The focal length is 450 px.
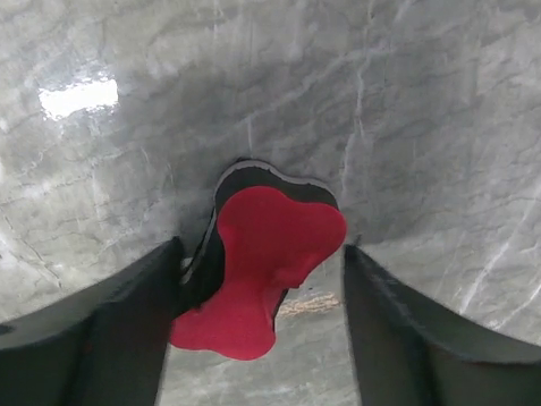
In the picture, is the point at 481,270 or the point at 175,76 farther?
the point at 481,270

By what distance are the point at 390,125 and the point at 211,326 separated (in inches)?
3.39

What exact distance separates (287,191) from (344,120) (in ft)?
0.091

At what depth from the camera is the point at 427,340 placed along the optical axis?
0.235 feet

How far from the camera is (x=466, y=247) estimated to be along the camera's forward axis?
0.164 meters

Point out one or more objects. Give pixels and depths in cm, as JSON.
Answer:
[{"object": "red eraser", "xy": [279, 228], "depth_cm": 12.6}]

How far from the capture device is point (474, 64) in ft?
0.407

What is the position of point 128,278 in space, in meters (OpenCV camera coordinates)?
(-0.034, 0.018, 0.109)

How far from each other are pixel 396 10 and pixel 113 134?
0.277 ft

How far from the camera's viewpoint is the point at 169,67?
0.118 m

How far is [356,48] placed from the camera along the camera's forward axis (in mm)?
119

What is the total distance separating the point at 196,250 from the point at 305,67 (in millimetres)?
69

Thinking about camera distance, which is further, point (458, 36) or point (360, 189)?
point (360, 189)

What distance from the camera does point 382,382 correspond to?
0.096m

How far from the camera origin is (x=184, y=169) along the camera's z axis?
0.445 ft

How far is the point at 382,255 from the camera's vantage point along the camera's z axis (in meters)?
0.163

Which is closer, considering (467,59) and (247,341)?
(467,59)

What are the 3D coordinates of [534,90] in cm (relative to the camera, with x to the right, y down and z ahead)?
(7.9, -3.4, 13.0)
